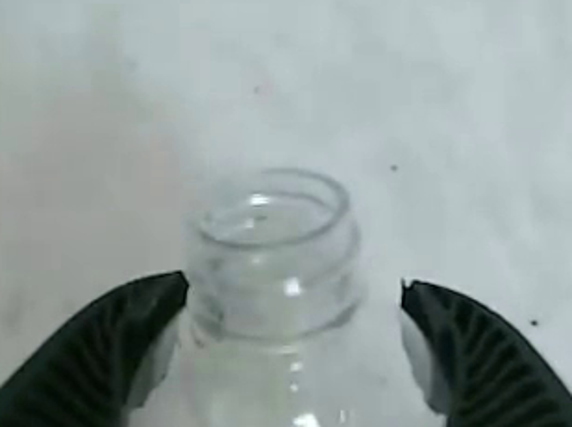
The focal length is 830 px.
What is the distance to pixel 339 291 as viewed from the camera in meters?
0.15

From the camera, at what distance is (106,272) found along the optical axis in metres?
0.16

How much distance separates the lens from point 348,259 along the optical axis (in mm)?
153

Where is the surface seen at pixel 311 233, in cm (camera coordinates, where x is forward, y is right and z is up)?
(15.3, 0.5, -0.4)

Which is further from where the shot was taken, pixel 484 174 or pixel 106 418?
pixel 484 174

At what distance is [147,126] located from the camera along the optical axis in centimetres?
15.3

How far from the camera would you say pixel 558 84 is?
0.474 feet

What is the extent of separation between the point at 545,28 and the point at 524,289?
0.153 ft

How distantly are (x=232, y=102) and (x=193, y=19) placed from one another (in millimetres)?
16

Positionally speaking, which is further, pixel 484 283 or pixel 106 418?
pixel 484 283

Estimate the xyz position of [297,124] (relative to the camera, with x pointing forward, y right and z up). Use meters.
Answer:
(0.150, 0.002, 0.016)

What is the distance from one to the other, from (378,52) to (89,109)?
53mm

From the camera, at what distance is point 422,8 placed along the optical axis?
0.475 ft

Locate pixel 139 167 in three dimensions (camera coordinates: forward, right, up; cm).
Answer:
(15.4, -2.7, 0.9)

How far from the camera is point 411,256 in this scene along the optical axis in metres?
0.15

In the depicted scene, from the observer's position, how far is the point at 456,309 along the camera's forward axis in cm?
12.1

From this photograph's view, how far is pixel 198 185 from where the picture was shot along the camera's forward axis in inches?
6.05

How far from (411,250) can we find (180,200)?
44 millimetres

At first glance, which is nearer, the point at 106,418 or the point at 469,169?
the point at 106,418

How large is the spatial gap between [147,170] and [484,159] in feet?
0.20

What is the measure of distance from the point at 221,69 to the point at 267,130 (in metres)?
0.01
